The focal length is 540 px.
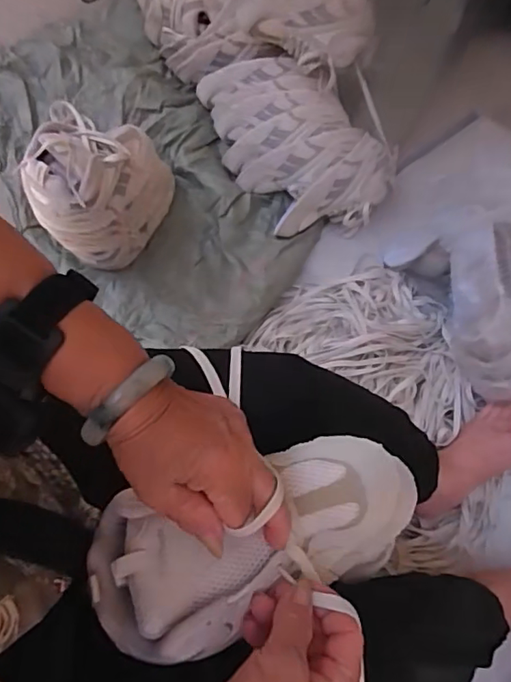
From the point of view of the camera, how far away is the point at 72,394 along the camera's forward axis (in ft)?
0.958

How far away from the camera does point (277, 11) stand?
799mm

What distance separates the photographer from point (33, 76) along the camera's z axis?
3.217 feet

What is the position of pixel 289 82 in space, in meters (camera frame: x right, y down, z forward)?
(0.053, -0.406, 0.843)

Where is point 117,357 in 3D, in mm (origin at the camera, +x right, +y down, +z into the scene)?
(-77, 9, 299)

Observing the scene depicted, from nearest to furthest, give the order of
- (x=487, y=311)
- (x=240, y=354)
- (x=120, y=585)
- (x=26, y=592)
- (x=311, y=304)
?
(x=26, y=592) → (x=120, y=585) → (x=240, y=354) → (x=487, y=311) → (x=311, y=304)

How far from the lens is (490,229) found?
63.5cm

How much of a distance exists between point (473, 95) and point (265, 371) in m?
0.848

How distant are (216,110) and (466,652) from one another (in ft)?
2.785

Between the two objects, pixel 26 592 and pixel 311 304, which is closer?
pixel 26 592

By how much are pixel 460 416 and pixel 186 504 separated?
0.546m

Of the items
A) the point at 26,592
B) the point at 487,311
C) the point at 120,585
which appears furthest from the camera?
the point at 487,311

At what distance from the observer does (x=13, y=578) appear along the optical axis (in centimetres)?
28.6

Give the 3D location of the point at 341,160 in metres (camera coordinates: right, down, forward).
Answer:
(0.130, -0.271, 0.807)

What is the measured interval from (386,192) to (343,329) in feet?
0.844

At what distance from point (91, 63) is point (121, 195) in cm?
38.3

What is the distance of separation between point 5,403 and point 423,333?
591 mm

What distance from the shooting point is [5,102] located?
3.243ft

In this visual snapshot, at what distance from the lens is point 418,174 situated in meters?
0.884

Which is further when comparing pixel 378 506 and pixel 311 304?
pixel 311 304

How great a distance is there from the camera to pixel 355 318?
0.734 meters

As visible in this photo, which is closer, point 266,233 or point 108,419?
point 108,419

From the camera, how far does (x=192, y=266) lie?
87.7cm
